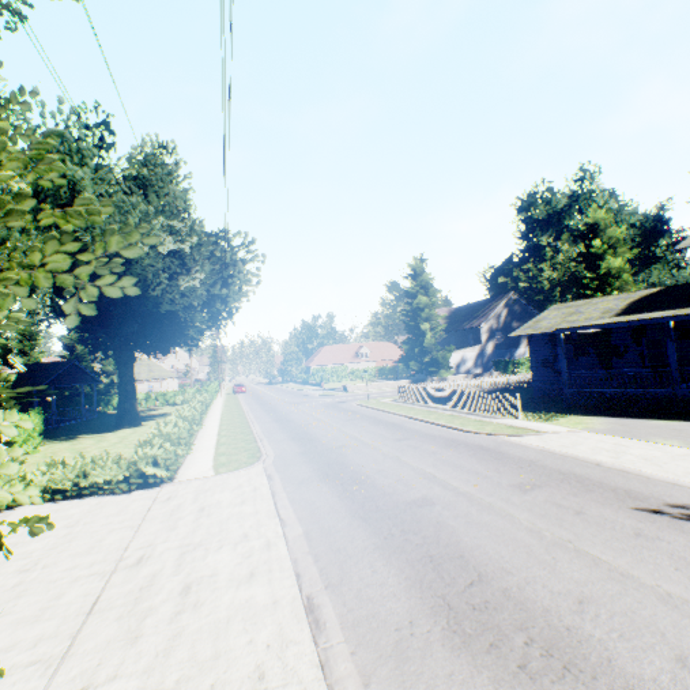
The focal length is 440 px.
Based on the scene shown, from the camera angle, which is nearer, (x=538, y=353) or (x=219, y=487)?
(x=219, y=487)

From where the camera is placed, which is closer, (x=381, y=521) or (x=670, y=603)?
(x=670, y=603)

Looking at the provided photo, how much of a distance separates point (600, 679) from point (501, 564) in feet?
8.54

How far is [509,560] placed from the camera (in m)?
7.47

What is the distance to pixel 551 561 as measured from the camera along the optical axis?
7354mm

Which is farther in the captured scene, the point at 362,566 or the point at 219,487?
the point at 219,487

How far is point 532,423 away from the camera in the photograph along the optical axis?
2004 cm

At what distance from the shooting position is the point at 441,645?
537 cm

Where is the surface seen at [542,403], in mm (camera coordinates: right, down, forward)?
(11896, 3562, 27484)

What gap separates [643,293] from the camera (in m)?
30.1

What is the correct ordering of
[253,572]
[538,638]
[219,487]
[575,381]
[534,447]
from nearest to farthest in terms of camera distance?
[538,638]
[253,572]
[219,487]
[534,447]
[575,381]

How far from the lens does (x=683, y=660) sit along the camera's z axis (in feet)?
16.3

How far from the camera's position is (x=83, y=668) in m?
5.21

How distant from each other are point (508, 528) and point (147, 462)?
11.0 m

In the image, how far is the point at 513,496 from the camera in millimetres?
10711

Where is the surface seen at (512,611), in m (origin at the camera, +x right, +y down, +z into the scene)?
(2.19, 3.54, 6.01)

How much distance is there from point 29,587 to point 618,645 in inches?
355

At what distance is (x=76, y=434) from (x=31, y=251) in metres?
32.8

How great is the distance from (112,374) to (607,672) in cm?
5793

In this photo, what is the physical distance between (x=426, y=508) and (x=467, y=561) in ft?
8.97

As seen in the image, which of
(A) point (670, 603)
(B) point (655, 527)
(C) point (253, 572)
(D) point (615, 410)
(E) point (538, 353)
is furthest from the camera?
(E) point (538, 353)

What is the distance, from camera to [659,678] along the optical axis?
4.74m

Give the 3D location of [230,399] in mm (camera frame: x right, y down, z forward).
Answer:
(-14537, 6873, 54048)
